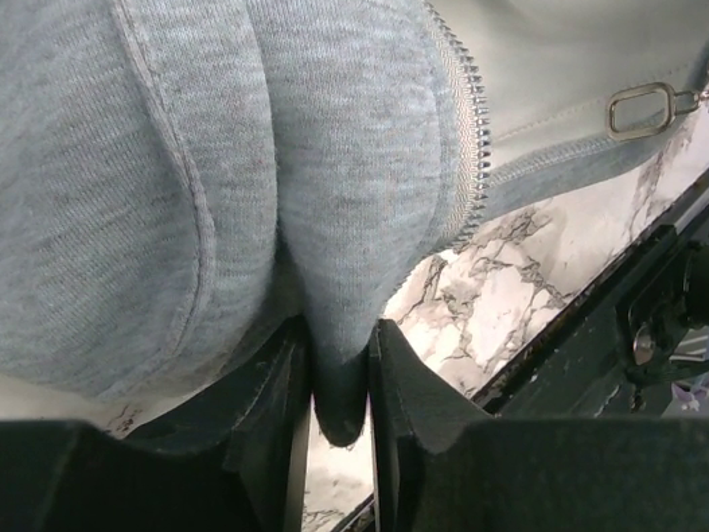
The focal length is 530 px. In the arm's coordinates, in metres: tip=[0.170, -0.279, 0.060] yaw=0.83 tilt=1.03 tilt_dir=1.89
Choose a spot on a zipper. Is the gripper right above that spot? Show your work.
Zipper: at (462, 96)
Going straight down, the gripper lands at: (256, 313)
Error right in the image ≈ 0.006 m
Error up in the image ≈ 0.058 m
Image right, in the arm's axes = (cos(yaw), sin(yaw)) = (cos(0.83), sin(0.83)) = (0.675, 0.738)
Image up, in the arm's axes = (-sin(yaw), cos(yaw)) = (-0.738, 0.675)
Move = error right × image right + error up × image up = 0.006 × (0.675, 0.738) + 0.058 × (-0.738, 0.675) = (-0.039, 0.044) m
Target = tip + move = (0.170, -0.279) + (-0.039, 0.044) = (0.131, -0.235) m
Distance to move = √((-0.039)² + 0.044²) = 0.059 m
Lined up (within 0.02 m)? 0.059 ≥ 0.02, so no
